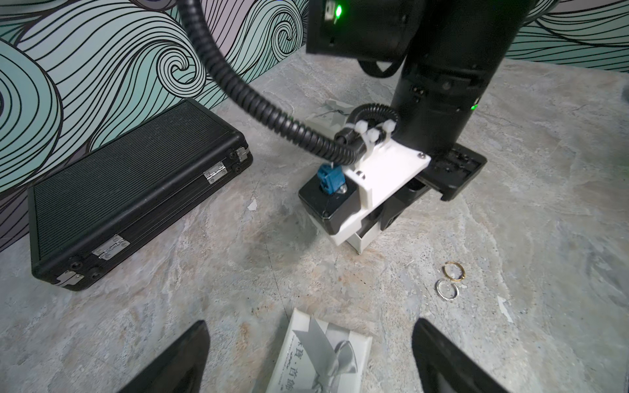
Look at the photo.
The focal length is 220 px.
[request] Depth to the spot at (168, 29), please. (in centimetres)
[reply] Approx. 45.6 centimetres.
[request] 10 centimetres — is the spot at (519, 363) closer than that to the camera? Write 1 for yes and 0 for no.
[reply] 0
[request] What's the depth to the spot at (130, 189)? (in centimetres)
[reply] Approx. 30.9 centimetres.
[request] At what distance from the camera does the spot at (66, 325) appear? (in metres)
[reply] Approx. 0.278 metres.
